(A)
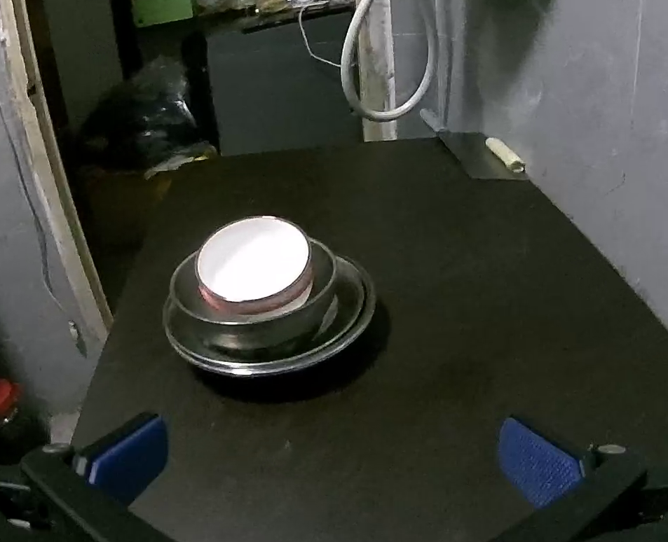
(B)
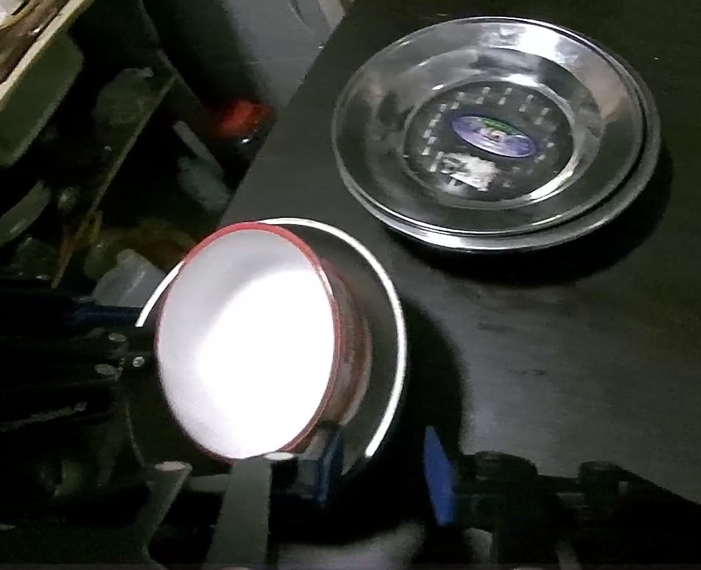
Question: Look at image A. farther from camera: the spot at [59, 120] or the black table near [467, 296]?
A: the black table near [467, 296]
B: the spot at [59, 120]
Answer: B: the spot at [59, 120]

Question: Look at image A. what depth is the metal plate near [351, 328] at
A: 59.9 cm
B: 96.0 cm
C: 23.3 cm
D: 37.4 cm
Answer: D: 37.4 cm

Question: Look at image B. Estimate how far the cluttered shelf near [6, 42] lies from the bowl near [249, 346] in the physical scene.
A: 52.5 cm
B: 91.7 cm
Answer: B: 91.7 cm

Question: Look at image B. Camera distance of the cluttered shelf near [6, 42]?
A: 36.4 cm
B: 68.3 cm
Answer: B: 68.3 cm

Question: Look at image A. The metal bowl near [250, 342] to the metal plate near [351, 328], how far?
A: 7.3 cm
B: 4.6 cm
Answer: A: 7.3 cm

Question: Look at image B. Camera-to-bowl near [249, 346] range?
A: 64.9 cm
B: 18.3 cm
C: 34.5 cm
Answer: B: 18.3 cm

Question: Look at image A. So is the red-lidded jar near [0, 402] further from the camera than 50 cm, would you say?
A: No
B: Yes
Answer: B: Yes

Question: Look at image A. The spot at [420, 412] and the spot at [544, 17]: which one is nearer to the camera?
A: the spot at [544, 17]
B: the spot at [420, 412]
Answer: B: the spot at [420, 412]

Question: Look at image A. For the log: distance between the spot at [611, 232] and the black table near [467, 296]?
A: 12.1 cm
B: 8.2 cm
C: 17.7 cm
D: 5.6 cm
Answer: C: 17.7 cm

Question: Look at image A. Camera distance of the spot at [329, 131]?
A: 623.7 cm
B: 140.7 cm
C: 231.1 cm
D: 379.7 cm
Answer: B: 140.7 cm

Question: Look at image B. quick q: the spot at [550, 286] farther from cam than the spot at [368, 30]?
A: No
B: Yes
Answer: A: No

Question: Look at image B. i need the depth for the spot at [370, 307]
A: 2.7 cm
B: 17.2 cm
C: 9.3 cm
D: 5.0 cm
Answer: B: 17.2 cm

